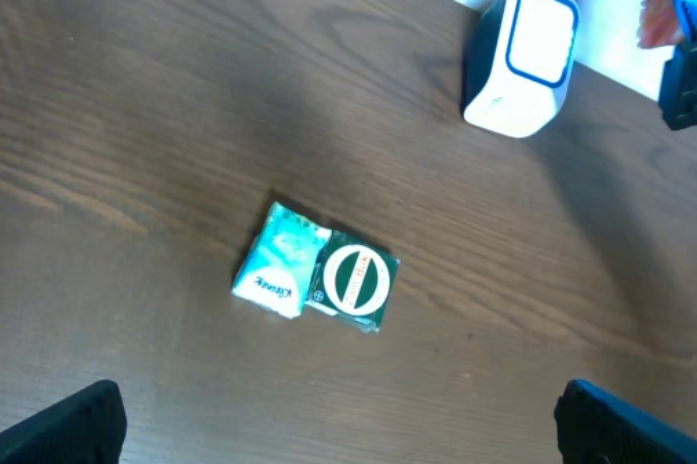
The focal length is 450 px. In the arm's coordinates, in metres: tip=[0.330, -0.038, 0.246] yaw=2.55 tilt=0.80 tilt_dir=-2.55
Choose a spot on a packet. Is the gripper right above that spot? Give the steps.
Packet: pixel (273, 280)
Going straight down, the gripper lands at: (206, 381)
Offset right in the image ≈ 0.039 m
Offset up in the image ≈ 0.072 m
Image right, in the arm's axes = (cos(yaw), sin(yaw)) = (cos(2.55), sin(2.55)) = (-0.830, 0.558)
Image up, in the arm's axes = (-sin(yaw), cos(yaw)) = (-0.558, -0.830)
Move = offset right × image right + offset up × image up = 0.039 × (-0.830, 0.558) + 0.072 × (-0.558, -0.830) = (-0.073, -0.038) m
Goal = tip + move = (0.330, -0.038) + (-0.073, -0.038) = (0.257, -0.076) m
Distance to move = √((-0.073)² + (-0.038)²) = 0.082 m
Lined up (within 0.02 m)? 0.082 ≥ 0.02, so no
